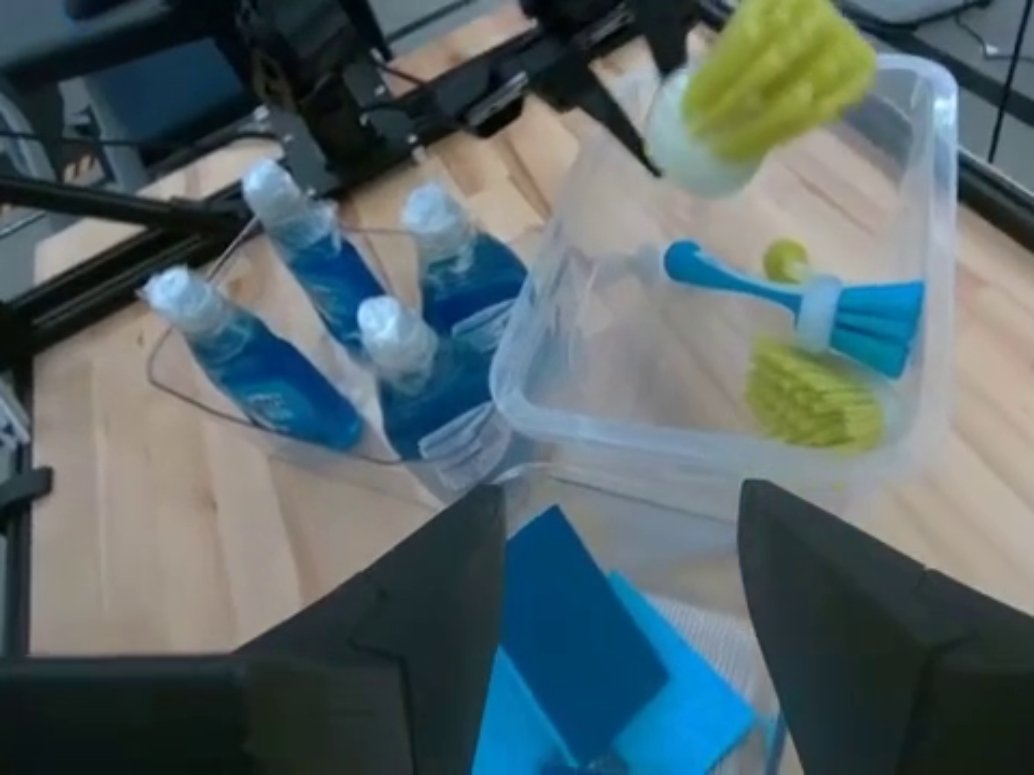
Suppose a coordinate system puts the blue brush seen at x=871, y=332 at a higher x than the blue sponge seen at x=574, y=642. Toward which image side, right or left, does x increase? Right.
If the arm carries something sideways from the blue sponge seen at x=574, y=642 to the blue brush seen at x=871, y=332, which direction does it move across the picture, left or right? Right.
